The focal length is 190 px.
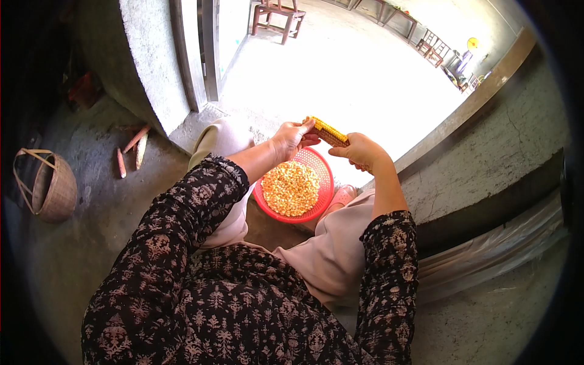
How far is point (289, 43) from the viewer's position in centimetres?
129.1

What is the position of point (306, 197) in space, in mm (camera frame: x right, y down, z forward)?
(63, 51, 740)

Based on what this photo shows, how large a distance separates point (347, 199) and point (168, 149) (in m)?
0.907

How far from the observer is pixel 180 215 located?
8.72 inches

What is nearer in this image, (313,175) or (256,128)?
(313,175)

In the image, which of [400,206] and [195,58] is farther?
[195,58]

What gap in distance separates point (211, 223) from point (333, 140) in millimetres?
301

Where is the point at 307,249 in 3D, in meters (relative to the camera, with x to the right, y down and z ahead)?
(0.040, 0.150, 0.411)

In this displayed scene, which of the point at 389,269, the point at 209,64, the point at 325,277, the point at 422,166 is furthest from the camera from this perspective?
the point at 209,64

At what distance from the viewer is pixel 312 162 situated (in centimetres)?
79.8

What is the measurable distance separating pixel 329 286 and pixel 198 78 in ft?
2.971

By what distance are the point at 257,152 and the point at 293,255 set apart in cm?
24.6

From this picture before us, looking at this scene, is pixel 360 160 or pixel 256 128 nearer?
pixel 360 160

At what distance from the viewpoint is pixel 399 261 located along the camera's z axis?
0.775 ft

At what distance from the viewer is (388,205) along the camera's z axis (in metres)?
0.278

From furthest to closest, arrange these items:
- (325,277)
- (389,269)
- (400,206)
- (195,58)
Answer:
(195,58)
(325,277)
(400,206)
(389,269)

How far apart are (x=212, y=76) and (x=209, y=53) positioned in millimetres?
139

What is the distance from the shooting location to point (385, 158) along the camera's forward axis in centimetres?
30.4

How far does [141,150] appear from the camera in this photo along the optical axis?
2.477 feet

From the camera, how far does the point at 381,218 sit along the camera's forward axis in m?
0.275

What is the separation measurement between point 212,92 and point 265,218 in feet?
2.196

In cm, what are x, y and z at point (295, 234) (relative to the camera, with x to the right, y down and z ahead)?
(2.3, 21.8, 79.6)

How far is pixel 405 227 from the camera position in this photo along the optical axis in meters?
0.254
